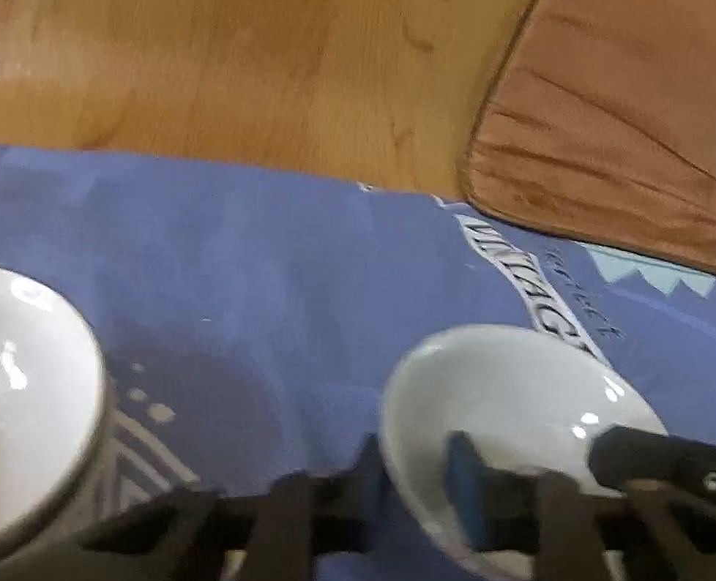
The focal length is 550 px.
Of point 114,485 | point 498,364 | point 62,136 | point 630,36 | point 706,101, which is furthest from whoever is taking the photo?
point 706,101

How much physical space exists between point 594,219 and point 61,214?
15.90 inches

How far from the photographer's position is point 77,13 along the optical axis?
342mm

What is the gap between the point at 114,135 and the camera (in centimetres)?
36.7

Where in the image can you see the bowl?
[506, 396]

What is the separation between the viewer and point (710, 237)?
19.98 inches

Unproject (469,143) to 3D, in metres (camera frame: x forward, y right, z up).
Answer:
(0.443, 0.092, 0.125)

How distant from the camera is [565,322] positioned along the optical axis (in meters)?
0.273

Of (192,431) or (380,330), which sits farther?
(380,330)

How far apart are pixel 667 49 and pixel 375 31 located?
265mm

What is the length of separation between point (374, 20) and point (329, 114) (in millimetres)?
84

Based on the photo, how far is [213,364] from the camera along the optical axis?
18.7 cm

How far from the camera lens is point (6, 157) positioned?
0.304m

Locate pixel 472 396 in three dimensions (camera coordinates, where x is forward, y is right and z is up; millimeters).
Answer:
(154, 33, -31)

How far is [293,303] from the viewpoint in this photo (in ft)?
0.759

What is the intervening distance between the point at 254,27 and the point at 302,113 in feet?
0.264

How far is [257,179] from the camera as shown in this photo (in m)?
0.346

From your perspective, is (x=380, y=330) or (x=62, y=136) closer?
(x=380, y=330)
